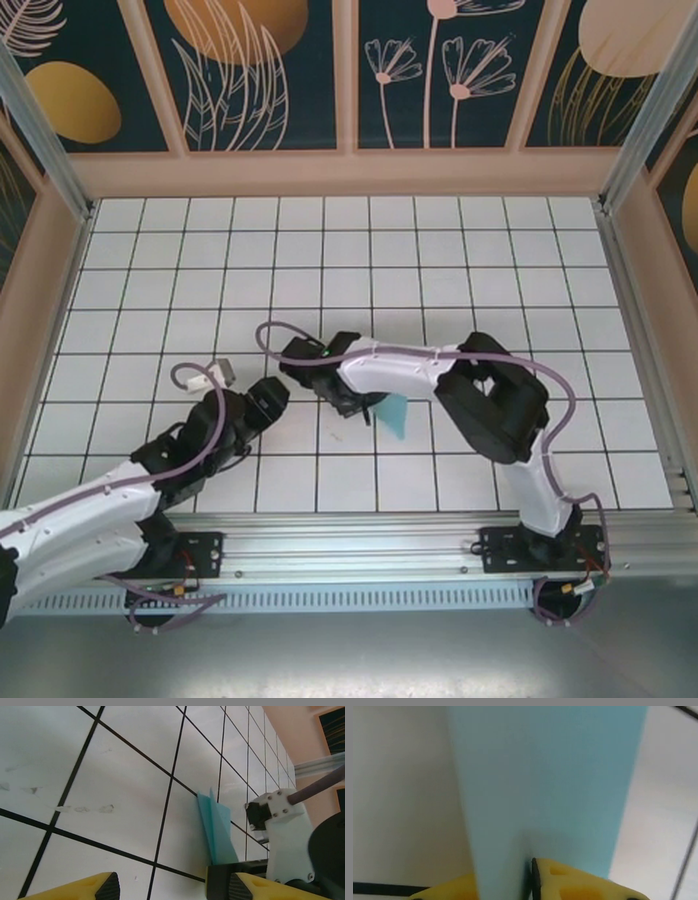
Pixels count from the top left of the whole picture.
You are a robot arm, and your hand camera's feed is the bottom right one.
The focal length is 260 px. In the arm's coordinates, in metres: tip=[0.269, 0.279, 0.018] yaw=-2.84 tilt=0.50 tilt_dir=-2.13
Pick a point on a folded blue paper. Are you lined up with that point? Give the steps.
Folded blue paper: at (552, 749)
Going straight down, the gripper lands at: (515, 861)
Gap right in the picture ≈ 0.016 m
Gap up in the picture ≈ 0.044 m
Picture right, in the arm's axes = (cos(yaw), sin(yaw)) = (cos(-2.84), sin(-2.84)) = (-0.955, -0.297)
Picture up, in the arm's axes = (-sin(yaw), cos(yaw)) = (0.297, -0.955)
Move = gap right × picture right + gap up × picture up = 0.016 × (-0.955, -0.297) + 0.044 × (0.297, -0.955) = (-0.002, -0.047) m
Target = tip + move = (0.269, 0.279) + (-0.002, -0.047) = (0.267, 0.232) m
Distance to move = √((-0.002)² + (-0.047)²) = 0.047 m
Lined up (within 0.02 m)? 0.047 ≥ 0.02, so no
